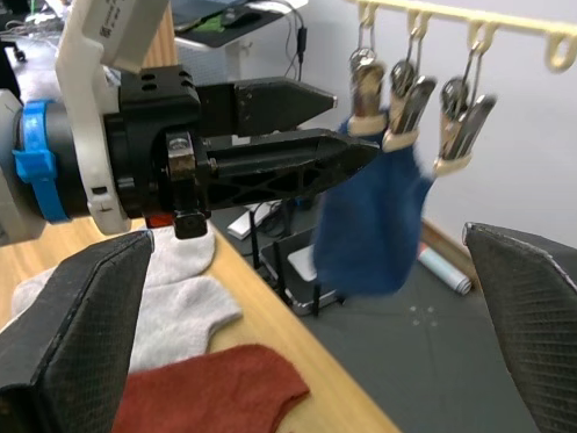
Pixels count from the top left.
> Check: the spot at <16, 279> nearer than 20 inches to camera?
Yep.
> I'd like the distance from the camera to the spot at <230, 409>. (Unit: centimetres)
31.6 centimetres.
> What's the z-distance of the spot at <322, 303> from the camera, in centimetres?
111.7 centimetres.
